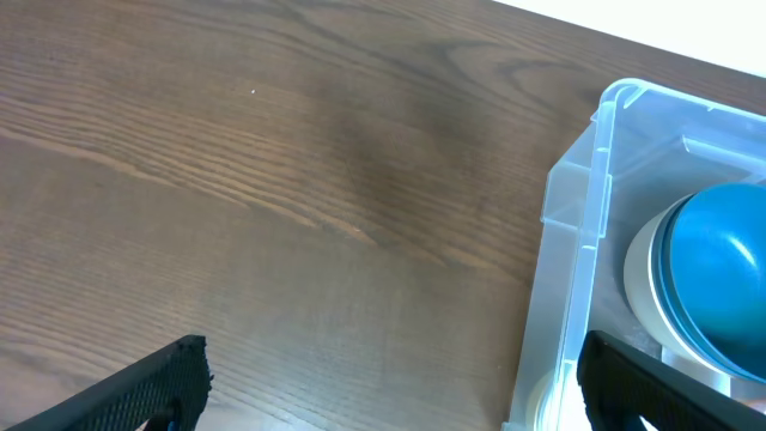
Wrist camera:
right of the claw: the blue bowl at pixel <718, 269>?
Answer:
Yep
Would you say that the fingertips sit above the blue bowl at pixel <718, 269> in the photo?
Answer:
Nope
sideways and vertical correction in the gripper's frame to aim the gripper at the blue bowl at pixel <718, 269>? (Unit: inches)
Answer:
Right by 12.9 inches, then down by 5.6 inches
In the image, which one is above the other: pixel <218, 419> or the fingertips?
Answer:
The fingertips
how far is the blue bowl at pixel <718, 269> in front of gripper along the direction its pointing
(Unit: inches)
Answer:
9.7 inches
